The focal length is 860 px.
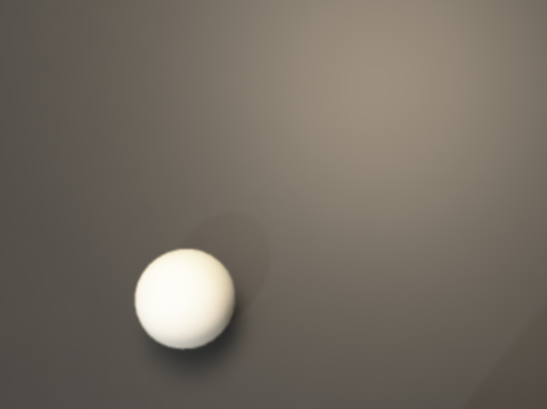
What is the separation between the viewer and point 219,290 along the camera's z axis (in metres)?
0.396

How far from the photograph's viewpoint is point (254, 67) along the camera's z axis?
453 millimetres

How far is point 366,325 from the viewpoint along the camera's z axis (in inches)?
16.49

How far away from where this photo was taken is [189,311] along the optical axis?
388 millimetres

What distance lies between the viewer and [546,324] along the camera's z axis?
0.406 metres

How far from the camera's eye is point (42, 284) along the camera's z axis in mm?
447
